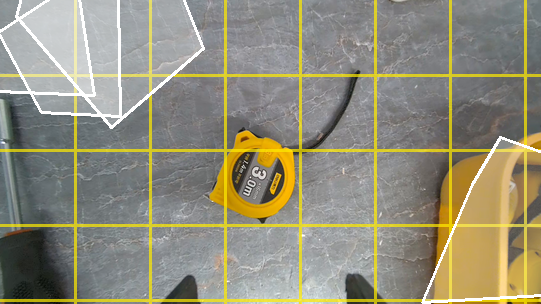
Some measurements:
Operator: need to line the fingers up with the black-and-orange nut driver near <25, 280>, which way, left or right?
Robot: left
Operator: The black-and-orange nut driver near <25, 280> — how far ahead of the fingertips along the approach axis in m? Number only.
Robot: 0.036
